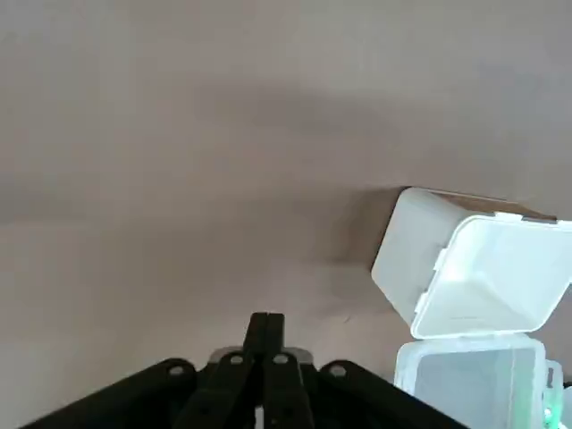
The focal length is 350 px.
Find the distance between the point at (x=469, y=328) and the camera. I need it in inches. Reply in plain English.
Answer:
The range from the camera to the point at (x=469, y=328) is 16.1 inches.
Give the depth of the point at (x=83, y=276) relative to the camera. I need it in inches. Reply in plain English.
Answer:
The camera sees the point at (x=83, y=276) at a depth of 13.4 inches.
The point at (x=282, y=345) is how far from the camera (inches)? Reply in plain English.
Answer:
The distance between the lens and the point at (x=282, y=345) is 4.8 inches.
